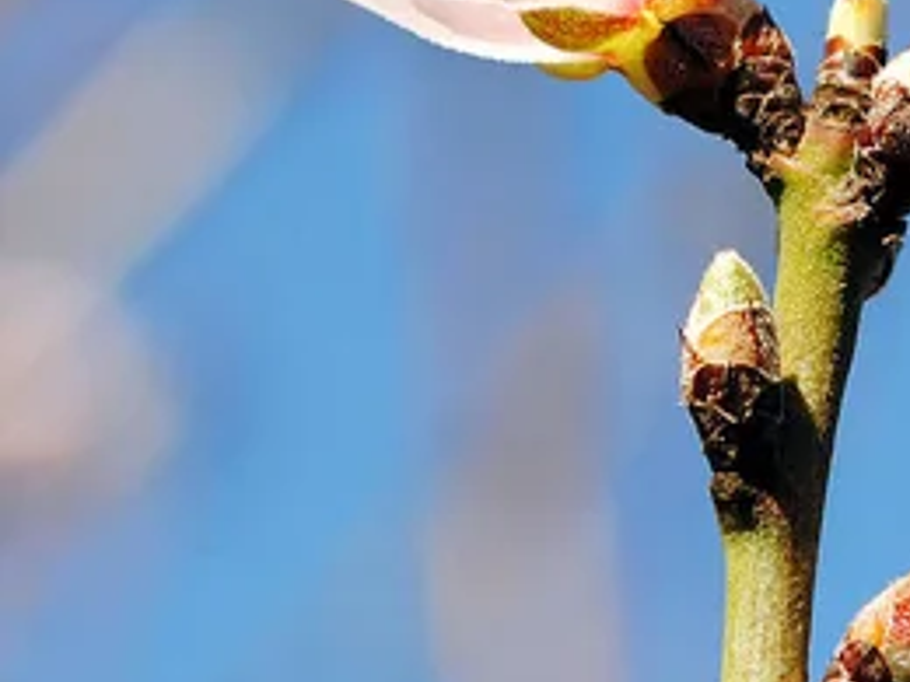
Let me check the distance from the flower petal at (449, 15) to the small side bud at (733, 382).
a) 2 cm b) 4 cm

b)

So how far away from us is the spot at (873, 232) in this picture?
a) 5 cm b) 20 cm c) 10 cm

b)

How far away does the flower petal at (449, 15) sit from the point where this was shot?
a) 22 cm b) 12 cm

a)

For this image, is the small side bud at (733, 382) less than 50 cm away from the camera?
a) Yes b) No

a)

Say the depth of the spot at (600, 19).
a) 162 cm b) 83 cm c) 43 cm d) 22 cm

d)

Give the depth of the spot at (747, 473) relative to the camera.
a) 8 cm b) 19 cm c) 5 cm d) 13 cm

b)

